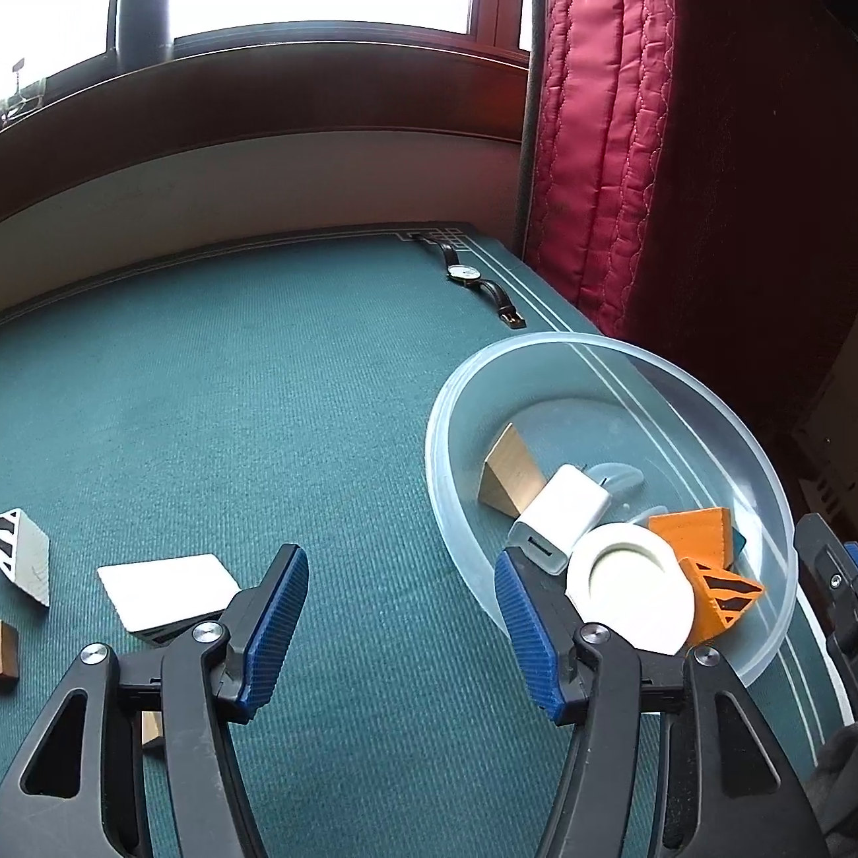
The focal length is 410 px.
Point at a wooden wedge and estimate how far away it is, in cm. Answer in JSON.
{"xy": [510, 476], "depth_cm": 18.3}
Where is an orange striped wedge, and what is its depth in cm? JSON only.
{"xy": [721, 597], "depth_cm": 13.0}
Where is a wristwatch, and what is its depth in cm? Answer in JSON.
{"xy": [467, 274], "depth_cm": 35.0}
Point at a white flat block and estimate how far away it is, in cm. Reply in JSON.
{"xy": [167, 587], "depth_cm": 13.1}
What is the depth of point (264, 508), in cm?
18.5
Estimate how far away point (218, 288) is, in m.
0.324
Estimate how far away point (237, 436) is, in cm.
21.4
